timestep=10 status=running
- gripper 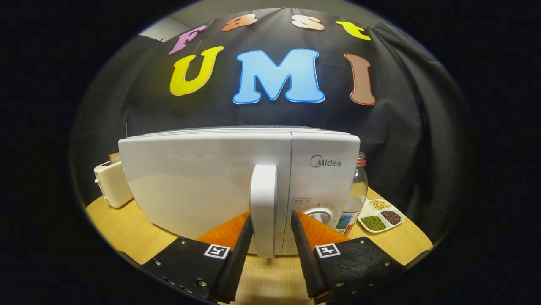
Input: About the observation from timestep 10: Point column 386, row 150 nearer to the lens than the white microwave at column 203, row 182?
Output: No.
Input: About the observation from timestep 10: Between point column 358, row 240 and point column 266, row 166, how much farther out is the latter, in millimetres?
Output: 58 mm.
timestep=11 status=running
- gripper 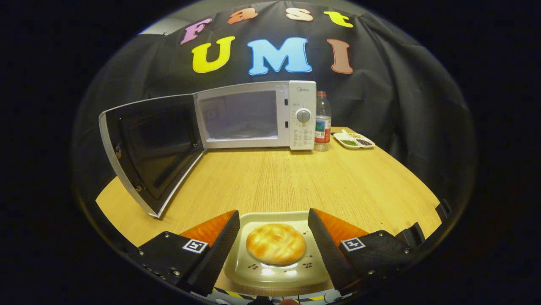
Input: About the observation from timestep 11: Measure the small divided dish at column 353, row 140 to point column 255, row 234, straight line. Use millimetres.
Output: 500 mm.
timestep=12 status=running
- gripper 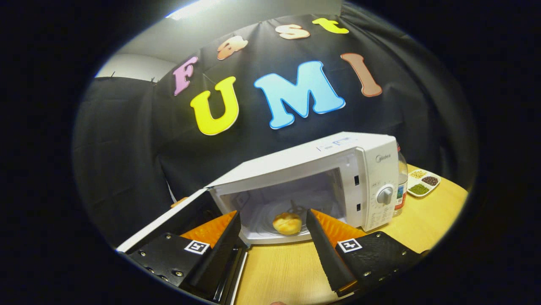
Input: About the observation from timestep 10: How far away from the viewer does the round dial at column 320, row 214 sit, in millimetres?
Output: 133 mm.
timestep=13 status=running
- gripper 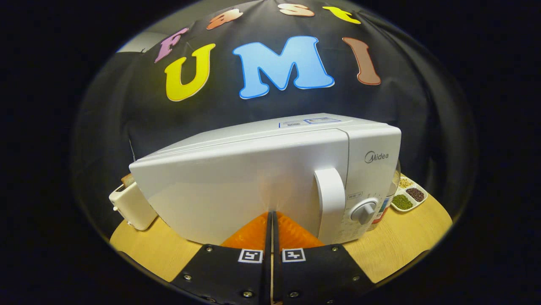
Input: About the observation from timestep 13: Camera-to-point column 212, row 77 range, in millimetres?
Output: 425 mm.
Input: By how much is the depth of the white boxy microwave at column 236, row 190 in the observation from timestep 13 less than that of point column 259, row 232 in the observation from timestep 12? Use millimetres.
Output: 186 mm.
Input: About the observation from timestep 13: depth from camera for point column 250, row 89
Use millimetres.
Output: 444 mm.
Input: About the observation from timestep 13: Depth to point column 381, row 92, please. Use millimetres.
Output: 369 mm.
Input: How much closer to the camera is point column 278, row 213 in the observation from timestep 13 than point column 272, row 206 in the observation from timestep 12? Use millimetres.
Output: 304 mm.
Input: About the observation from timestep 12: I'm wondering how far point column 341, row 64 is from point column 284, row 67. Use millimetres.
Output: 282 mm.
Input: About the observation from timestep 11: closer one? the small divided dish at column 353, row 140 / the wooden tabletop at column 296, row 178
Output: The wooden tabletop.
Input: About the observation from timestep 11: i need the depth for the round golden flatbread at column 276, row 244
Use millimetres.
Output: 133 mm.
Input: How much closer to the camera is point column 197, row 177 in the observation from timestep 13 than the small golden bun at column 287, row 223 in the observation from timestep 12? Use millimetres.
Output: 151 mm.
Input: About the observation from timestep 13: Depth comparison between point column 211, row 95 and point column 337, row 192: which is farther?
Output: Point column 211, row 95.
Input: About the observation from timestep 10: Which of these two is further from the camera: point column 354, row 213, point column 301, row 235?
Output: Point column 354, row 213.
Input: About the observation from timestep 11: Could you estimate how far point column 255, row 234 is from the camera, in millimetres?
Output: 149 mm.
